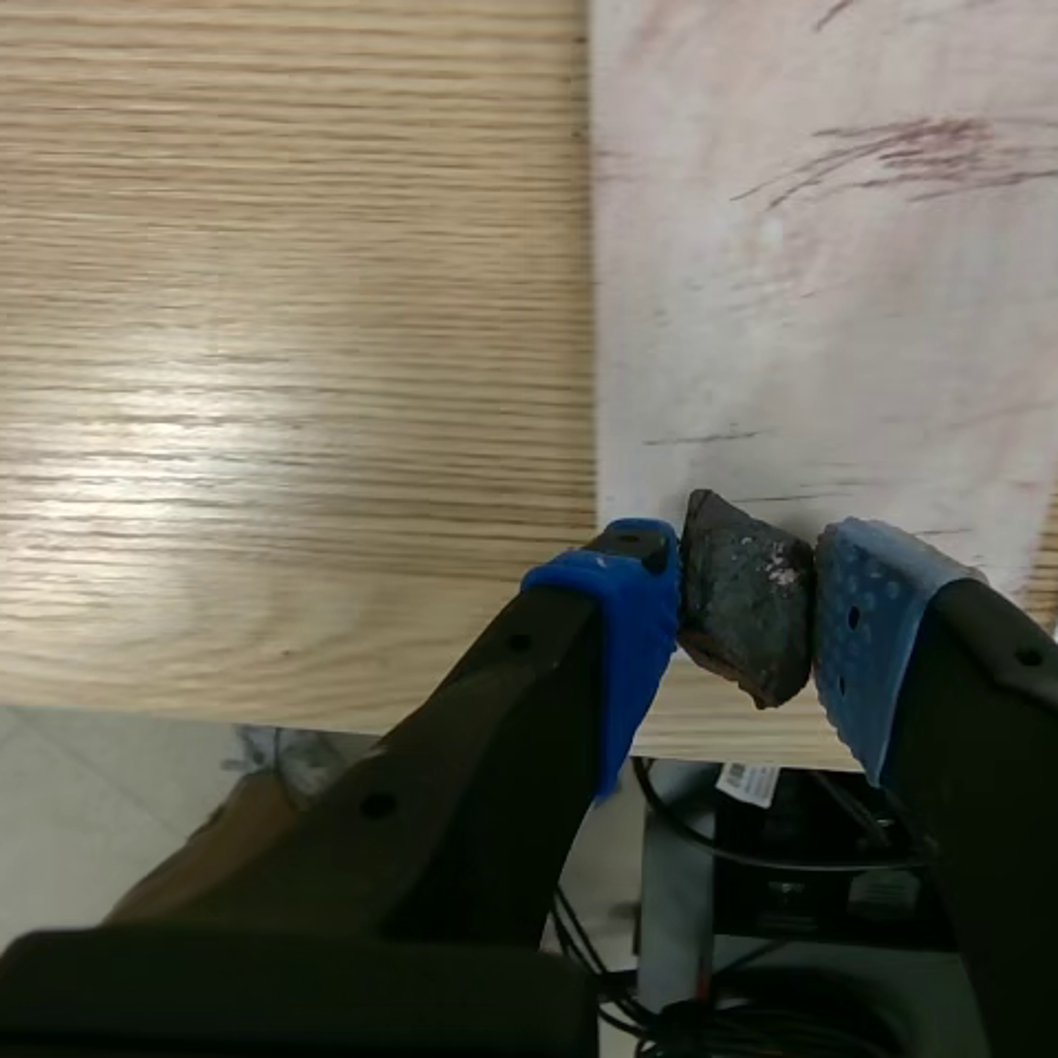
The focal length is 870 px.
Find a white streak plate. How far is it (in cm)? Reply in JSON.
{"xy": [860, 331], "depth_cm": 10.8}
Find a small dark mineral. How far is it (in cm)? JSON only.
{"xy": [737, 585], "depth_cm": 14.4}
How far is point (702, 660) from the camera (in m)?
0.154
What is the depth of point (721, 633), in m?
0.148
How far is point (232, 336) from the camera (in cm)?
12.7
